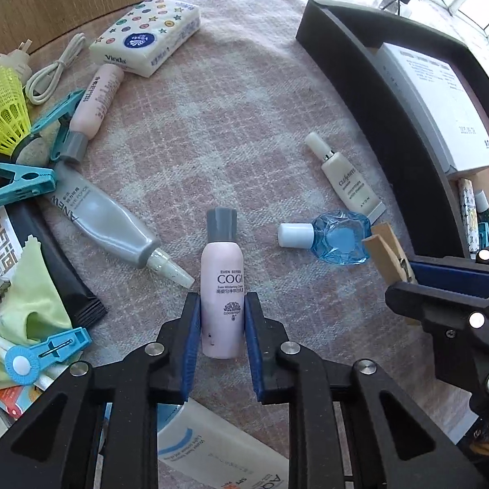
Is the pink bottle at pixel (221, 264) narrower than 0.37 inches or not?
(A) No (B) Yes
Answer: (A) No
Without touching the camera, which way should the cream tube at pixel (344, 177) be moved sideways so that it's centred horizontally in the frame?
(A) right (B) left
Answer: (B) left
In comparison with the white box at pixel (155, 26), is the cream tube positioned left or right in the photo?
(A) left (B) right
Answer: (B) right
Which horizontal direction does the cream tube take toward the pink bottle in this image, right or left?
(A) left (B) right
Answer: (A) left
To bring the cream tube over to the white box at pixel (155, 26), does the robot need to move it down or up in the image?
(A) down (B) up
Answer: (B) up
